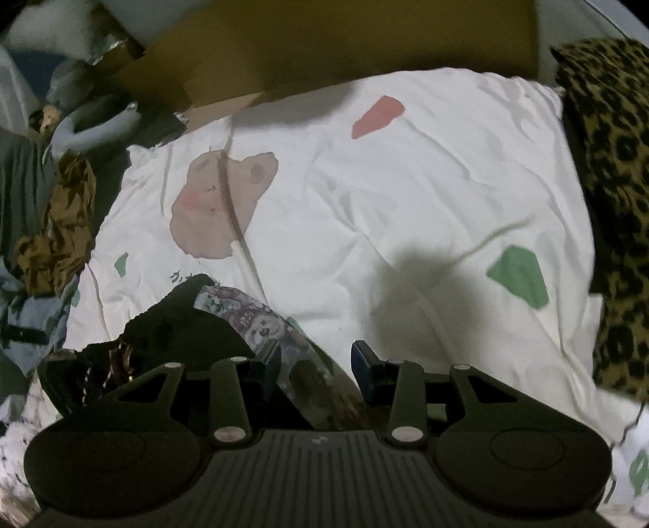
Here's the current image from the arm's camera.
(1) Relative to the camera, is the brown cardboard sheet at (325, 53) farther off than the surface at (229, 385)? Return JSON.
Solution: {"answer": true}
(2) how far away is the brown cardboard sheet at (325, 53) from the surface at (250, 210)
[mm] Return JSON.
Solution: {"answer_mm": 285}
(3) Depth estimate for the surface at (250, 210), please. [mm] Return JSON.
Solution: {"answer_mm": 336}
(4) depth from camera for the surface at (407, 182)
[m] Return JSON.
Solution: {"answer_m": 0.263}
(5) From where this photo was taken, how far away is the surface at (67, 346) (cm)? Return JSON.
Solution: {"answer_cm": 42.8}
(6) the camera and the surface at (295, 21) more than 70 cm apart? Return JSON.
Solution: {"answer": false}
